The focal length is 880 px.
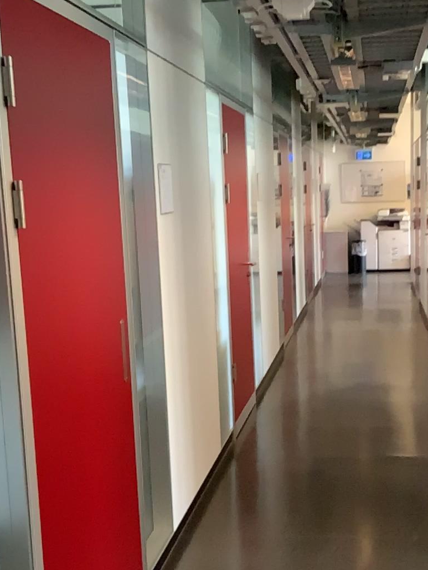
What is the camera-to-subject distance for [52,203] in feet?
8.52

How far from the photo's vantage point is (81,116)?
2.86m

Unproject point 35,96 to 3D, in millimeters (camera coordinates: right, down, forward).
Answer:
(-485, -515, 2483)

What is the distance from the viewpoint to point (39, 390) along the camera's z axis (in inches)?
96.3

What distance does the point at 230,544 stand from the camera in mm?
3971

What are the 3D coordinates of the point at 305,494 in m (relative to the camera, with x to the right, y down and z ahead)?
(0.48, 1.10, 4.56)

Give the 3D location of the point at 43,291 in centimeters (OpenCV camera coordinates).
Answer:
(-48, 2, 252)

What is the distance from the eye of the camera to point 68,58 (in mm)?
2739

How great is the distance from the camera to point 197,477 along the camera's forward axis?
14.9 ft

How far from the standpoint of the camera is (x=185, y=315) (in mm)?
4226

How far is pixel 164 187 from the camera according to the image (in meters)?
3.92

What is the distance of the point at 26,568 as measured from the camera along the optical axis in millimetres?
2332
